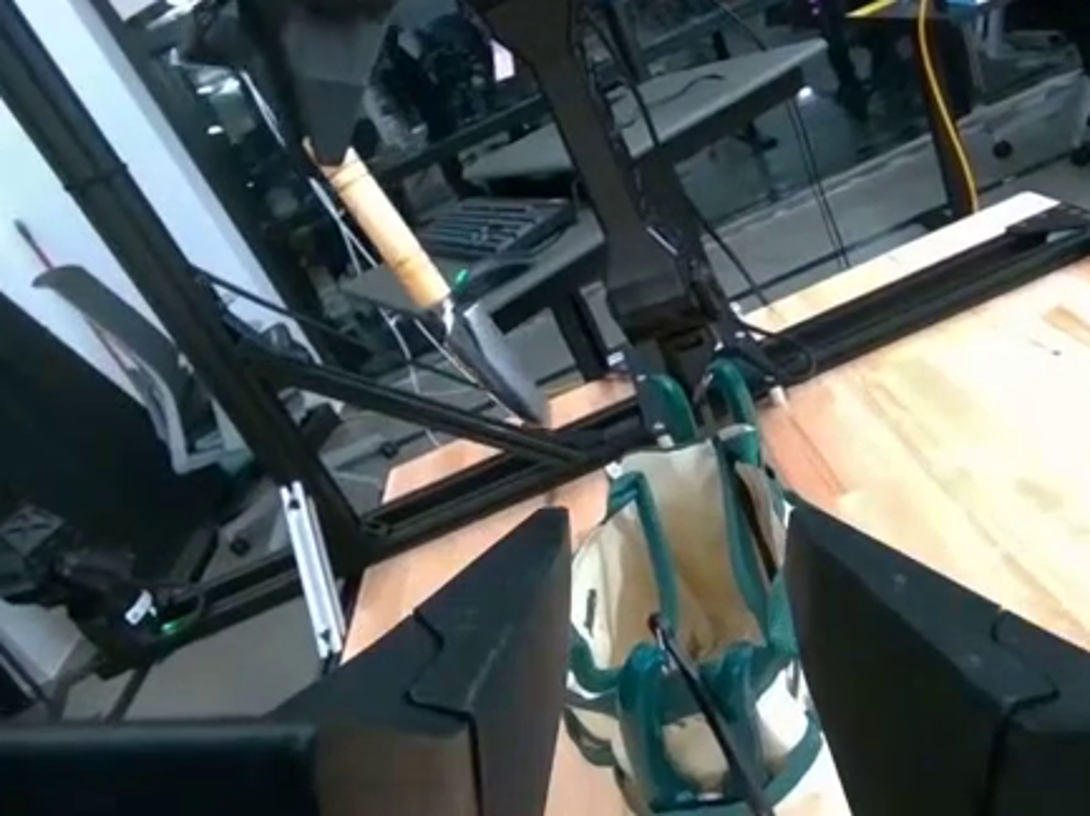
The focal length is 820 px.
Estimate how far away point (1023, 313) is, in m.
0.681
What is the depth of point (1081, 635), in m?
0.412
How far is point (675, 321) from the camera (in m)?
0.686
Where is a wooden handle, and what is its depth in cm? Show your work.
Position in the image: (356, 185)
Opposite edges: (341, 164), (437, 303)
Apparent span = √((437 − 341)² + (303 − 164)²) = 169 px
Real span ≈ 7.6 cm
Depth = focal length × real span ÷ apparent span = 820 × 7.6 ÷ 169 = 36.9 cm
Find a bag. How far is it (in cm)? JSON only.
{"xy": [680, 557], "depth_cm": 40.1}
